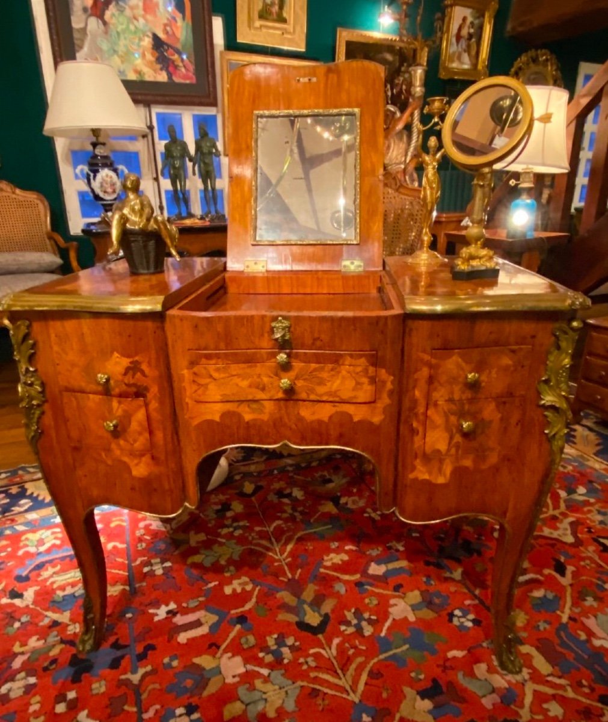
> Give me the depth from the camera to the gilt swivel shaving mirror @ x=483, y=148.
~1.19 meters
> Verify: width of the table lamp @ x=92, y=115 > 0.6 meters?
no
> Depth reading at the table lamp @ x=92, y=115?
~2.31 meters
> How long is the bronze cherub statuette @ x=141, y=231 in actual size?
~0.22 meters
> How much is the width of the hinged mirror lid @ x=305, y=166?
~0.38 meters
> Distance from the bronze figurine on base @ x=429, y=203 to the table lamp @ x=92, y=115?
~1.64 meters
